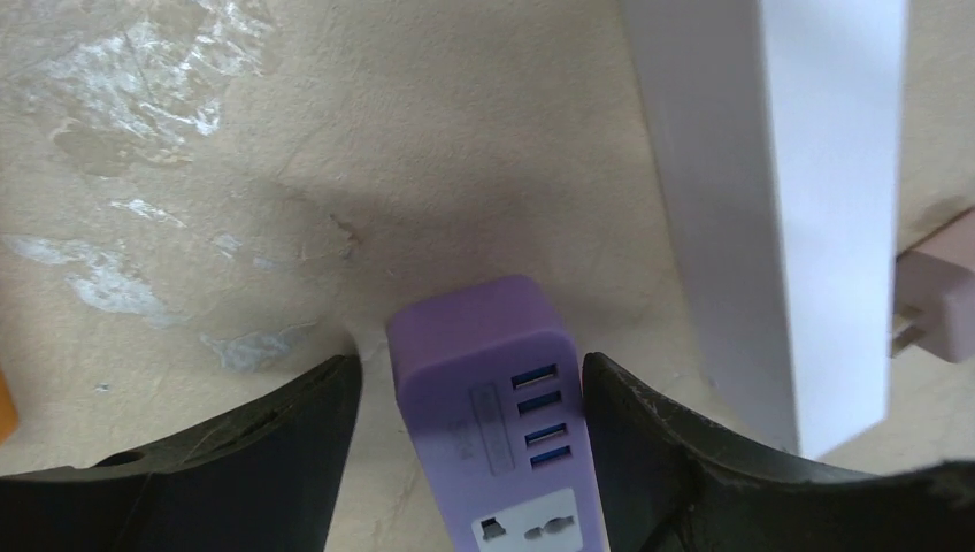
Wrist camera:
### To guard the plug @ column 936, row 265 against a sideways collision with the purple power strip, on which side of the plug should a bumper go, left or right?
left

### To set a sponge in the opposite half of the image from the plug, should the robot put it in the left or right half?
left

